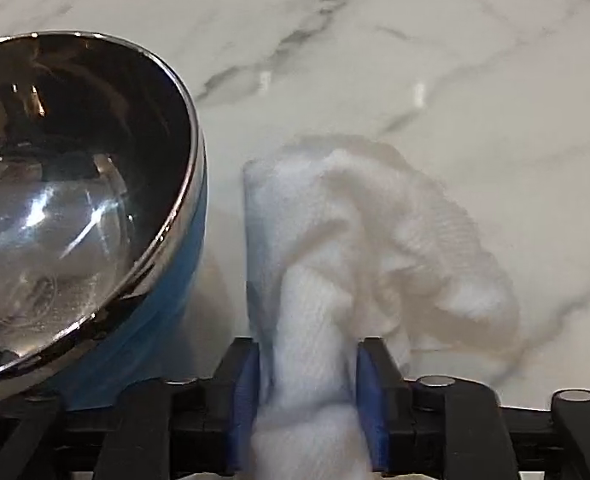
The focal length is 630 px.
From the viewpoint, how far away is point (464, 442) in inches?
3.05

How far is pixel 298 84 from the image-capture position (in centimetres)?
27.7

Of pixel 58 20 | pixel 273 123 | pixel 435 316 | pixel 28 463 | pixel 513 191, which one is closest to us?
pixel 28 463

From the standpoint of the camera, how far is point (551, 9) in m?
0.31

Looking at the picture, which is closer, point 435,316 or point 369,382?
point 369,382

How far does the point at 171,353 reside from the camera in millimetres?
184

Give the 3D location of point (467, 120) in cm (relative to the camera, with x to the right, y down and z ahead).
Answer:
(7.1, -4.9, 25.6)

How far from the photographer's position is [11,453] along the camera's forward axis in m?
0.07

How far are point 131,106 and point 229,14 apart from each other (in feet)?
0.55

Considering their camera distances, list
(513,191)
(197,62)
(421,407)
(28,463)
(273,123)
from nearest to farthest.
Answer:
(28,463)
(421,407)
(513,191)
(273,123)
(197,62)

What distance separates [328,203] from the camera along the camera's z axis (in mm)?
142

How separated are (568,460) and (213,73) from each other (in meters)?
0.25

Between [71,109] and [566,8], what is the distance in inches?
10.51

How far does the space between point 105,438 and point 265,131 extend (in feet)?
0.64

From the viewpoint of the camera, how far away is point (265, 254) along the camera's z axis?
0.14m

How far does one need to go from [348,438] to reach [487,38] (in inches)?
9.39

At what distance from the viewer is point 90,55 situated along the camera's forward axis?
0.18 metres

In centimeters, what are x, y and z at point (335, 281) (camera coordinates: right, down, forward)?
(0.9, 0.9, 13.9)

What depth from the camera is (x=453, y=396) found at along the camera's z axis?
0.09m

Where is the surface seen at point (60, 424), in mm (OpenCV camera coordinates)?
(-32, 26, 82)

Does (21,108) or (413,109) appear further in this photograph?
(413,109)

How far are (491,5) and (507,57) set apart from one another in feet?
0.17

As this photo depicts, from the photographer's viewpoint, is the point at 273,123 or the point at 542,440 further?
the point at 273,123
